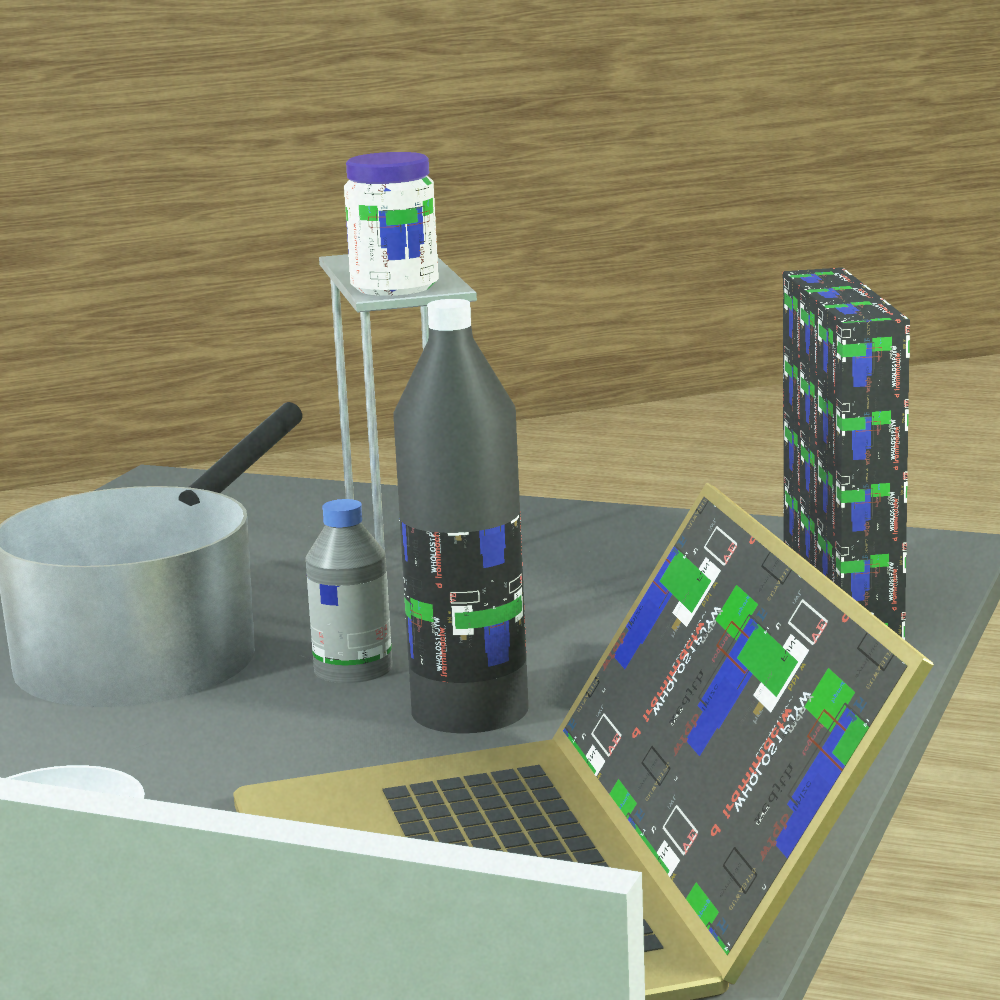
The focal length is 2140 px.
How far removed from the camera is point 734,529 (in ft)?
4.688

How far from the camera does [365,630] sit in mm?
1657

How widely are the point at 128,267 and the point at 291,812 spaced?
345.9 centimetres

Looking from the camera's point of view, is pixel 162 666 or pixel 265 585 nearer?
pixel 162 666

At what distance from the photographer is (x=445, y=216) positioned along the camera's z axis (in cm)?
495.1

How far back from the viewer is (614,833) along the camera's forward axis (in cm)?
137.8

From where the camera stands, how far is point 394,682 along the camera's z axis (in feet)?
5.459

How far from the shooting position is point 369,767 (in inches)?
58.64

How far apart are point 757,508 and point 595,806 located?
120.56 inches

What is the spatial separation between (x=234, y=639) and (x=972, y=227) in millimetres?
4071

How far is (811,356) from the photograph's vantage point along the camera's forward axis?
1696 mm

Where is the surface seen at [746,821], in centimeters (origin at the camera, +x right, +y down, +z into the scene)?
(14.4, 18.8, 125.5)

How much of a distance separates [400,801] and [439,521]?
0.676 ft

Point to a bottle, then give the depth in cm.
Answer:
(460, 534), 151.9 cm

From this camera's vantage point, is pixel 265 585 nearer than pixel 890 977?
Yes

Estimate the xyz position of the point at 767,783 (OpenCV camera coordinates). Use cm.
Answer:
(15.7, 16.6, 125.4)

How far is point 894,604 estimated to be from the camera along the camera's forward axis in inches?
65.55

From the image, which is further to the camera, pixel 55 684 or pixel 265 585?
pixel 265 585
